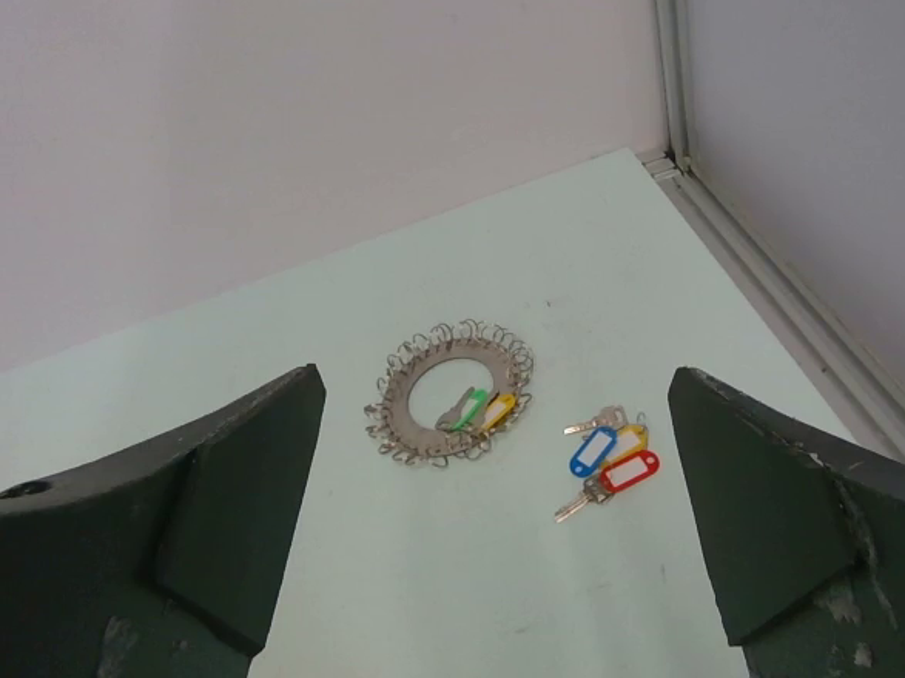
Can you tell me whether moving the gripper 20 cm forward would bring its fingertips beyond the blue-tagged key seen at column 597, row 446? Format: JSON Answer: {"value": true}
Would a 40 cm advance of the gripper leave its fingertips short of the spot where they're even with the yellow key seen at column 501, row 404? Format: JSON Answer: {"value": false}
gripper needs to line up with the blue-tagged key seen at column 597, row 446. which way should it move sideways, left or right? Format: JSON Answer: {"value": "right"}
